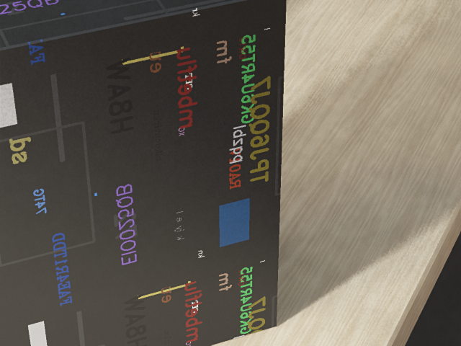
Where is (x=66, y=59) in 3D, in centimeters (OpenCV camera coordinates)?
(-6.6, -4.6, 49.0)

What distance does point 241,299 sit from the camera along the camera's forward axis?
0.612 m

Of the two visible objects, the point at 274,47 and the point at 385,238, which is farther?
the point at 385,238

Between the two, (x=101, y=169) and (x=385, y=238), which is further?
(x=385, y=238)

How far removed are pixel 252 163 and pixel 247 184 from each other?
0.038 ft

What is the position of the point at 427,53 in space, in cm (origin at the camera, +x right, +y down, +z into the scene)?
(13.7, -8.3, 84.4)

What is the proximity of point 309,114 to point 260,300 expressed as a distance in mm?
200

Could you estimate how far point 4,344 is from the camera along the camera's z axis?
1.864ft

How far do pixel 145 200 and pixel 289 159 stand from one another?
0.701 ft

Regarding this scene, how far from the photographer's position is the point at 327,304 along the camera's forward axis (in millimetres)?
648

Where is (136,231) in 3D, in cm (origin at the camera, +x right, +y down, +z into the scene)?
(-4.3, 2.7, 55.9)

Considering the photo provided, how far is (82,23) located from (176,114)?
0.062 metres

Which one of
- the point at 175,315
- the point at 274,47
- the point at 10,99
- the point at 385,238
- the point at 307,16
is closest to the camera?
the point at 10,99

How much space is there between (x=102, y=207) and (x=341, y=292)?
0.169 metres

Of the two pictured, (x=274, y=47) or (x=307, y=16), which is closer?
(x=274, y=47)

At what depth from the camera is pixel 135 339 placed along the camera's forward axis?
0.600m

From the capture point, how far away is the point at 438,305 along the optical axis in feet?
4.680

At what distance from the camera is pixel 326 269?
0.670 m

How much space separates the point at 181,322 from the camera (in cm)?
60.5

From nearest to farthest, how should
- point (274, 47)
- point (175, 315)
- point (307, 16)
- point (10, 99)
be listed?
point (10, 99) < point (274, 47) < point (175, 315) < point (307, 16)

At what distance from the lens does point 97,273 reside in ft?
1.853

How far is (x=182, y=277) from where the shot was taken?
587 millimetres

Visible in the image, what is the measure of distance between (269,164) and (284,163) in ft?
0.592
